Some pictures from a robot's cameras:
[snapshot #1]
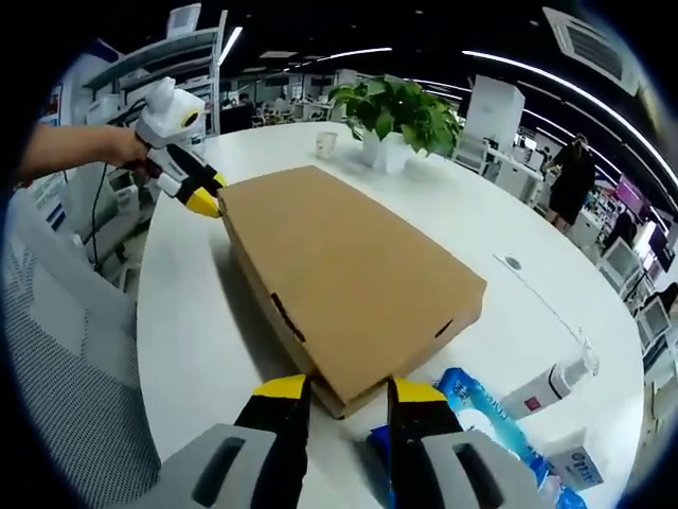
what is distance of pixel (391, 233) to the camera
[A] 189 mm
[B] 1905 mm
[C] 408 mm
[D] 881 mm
[A] 189 mm
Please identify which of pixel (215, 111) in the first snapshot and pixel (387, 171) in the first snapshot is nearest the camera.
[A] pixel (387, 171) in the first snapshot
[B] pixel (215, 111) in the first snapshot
[A] pixel (387, 171) in the first snapshot
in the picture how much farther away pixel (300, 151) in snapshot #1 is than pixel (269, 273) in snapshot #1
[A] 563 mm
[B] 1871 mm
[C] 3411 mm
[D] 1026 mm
[A] 563 mm
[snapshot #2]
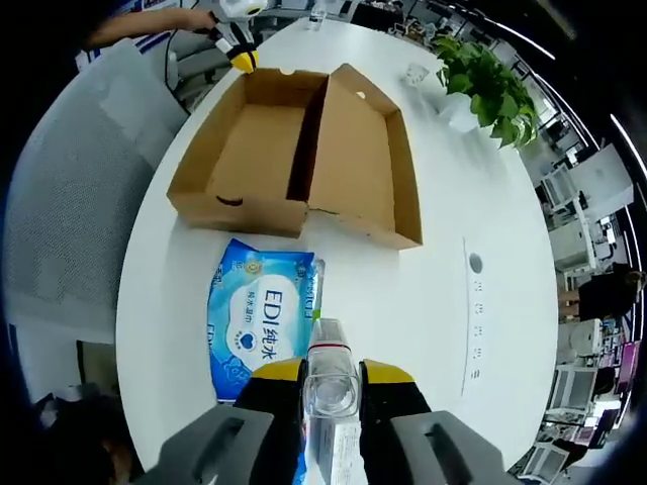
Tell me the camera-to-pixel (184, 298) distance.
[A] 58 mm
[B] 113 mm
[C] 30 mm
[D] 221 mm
[D] 221 mm
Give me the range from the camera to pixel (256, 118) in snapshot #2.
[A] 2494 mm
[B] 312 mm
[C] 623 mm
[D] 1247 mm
[B] 312 mm
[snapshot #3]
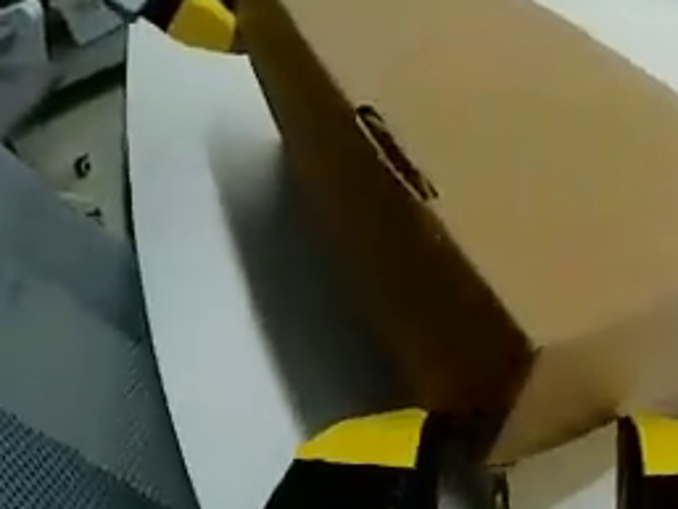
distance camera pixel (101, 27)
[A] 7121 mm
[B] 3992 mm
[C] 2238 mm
[C] 2238 mm
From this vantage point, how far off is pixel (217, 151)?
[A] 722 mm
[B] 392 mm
[B] 392 mm
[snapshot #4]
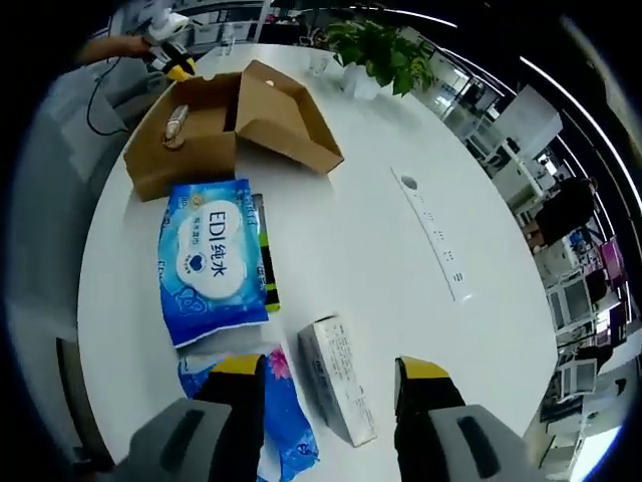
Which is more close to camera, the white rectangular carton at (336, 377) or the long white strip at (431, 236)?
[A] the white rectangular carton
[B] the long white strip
[A] the white rectangular carton
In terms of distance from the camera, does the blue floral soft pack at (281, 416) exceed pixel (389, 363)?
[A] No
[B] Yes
[A] No
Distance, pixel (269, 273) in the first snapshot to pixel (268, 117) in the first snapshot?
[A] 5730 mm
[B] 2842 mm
[A] 5730 mm
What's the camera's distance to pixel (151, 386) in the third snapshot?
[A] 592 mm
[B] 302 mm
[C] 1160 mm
[B] 302 mm
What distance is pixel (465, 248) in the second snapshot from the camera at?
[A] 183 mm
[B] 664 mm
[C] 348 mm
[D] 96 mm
[C] 348 mm
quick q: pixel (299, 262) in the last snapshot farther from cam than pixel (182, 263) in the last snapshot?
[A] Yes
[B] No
[A] Yes
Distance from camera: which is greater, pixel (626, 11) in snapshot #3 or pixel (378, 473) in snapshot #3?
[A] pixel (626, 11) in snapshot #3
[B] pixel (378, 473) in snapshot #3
[A] pixel (626, 11) in snapshot #3
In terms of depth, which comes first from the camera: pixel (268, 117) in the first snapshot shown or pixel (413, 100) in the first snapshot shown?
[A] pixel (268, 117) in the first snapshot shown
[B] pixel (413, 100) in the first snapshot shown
[B] pixel (413, 100) in the first snapshot shown
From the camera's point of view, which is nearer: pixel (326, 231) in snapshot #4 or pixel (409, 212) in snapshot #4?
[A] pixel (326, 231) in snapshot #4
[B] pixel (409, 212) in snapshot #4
[A] pixel (326, 231) in snapshot #4
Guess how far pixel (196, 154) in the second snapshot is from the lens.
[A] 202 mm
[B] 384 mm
[A] 202 mm
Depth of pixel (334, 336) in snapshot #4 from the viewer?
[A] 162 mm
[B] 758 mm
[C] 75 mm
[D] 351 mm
[A] 162 mm
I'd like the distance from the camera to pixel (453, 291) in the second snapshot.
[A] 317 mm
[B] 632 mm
[A] 317 mm
